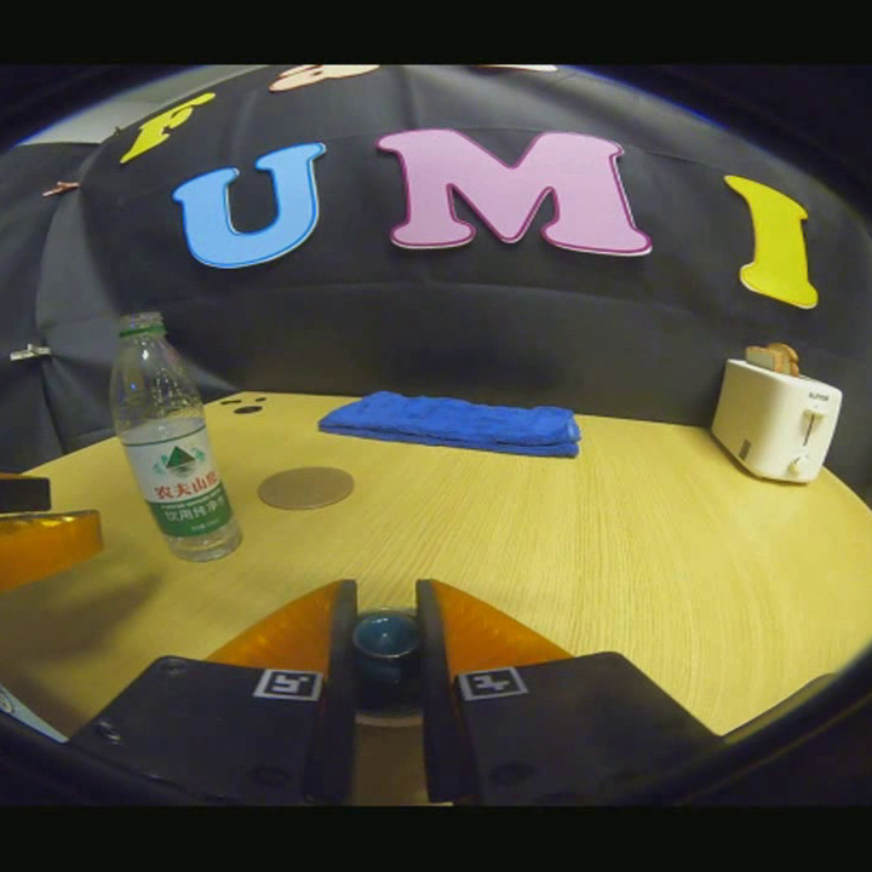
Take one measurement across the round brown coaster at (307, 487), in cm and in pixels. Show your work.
Physical size ≈ 10.9 cm
Edges: (258, 488), (354, 488)
Apparent size = 354 − 258 = 96 px
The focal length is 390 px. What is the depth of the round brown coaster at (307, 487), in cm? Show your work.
Distance from the camera = focal length × physical size ÷ apparent size = 390 × 10.9 ÷ 96 = 44.3 cm
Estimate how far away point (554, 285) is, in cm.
49.2
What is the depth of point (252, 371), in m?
0.753
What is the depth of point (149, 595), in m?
0.242
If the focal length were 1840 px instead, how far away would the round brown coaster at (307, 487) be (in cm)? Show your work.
Distance from the camera = focal length × physical size ÷ apparent size = 1840 × 10.9 ÷ 96 = 208.9 cm
